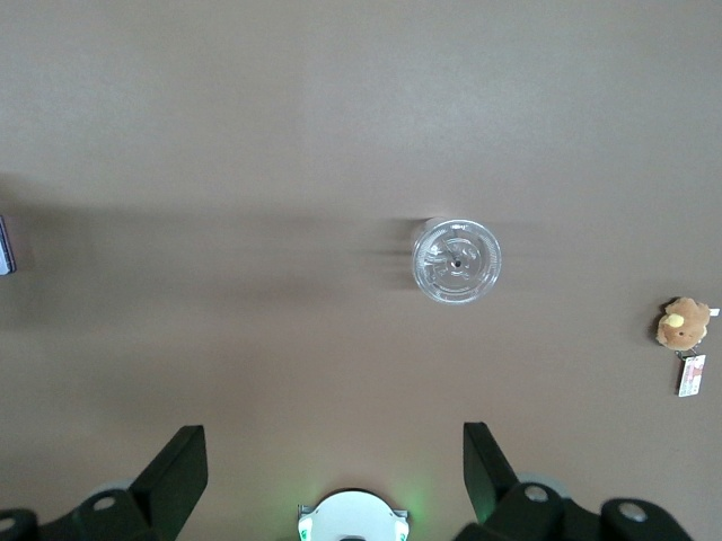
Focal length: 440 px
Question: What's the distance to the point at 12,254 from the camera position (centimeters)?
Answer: 62.8 cm or so.

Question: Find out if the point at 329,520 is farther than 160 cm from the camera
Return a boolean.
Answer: false

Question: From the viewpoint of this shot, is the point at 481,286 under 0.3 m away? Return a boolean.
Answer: false

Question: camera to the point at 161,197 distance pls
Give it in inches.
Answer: It's roughly 23.8 in from the lens.

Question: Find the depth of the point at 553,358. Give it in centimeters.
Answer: It's about 66.5 cm away.

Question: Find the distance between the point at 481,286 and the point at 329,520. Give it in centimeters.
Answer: Around 47.4 cm, point to point.

